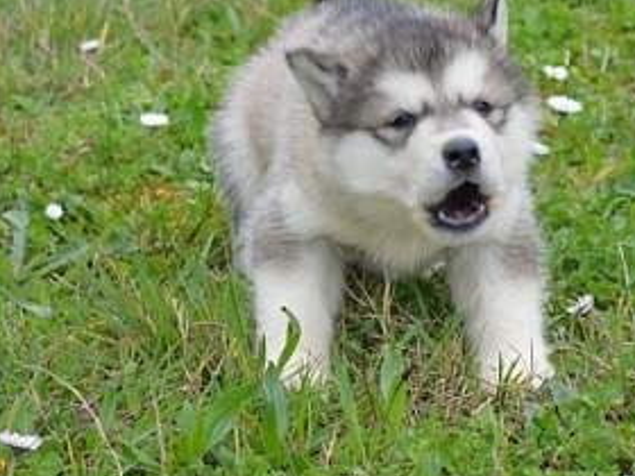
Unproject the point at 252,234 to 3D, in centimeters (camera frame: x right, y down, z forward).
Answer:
(-15, -1, 388)

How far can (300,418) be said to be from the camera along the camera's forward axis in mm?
3271

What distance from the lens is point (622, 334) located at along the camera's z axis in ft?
12.0

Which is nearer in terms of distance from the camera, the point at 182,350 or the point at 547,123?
the point at 182,350

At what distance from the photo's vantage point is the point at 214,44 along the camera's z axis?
18.3 feet

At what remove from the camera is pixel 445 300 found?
3.95 metres

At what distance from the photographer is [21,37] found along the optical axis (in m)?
5.49

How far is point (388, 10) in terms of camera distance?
13.8 feet

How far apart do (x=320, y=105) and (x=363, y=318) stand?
1.64 ft

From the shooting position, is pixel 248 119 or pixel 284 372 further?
pixel 248 119

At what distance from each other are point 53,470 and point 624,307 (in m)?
1.37

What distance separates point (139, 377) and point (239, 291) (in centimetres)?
37

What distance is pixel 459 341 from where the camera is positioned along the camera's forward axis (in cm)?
366

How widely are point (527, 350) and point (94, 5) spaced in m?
2.59

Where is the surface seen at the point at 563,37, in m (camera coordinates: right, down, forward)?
(0.80, -0.65, 5.45)

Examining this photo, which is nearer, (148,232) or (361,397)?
(361,397)

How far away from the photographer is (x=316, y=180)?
12.5 ft

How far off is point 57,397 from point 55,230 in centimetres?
100

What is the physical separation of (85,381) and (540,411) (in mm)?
936

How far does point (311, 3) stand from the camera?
5.00 metres

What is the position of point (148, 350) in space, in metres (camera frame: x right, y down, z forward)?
(-0.36, 0.24, 3.65)
